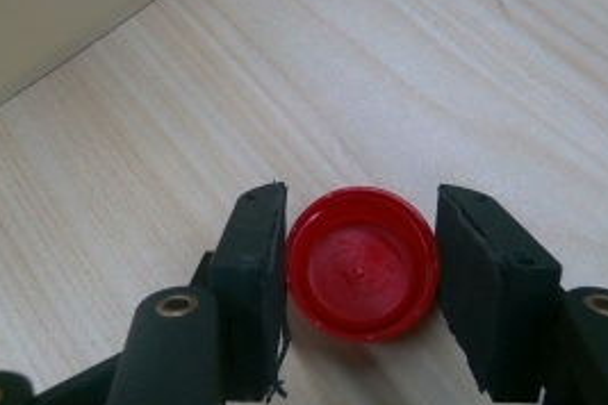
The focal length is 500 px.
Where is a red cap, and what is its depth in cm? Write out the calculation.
Location: (363, 258)
Endpoints: (363, 187), (363, 340)
Apparent span = 340 - 187 = 153 px
Physical span ≈ 3.0 cm
Distance = focal length · physical span / apparent span = 500 · 3.0 / 153 = 9.8 cm
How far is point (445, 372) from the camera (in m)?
0.11
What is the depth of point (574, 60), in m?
0.14
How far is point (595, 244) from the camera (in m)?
0.12
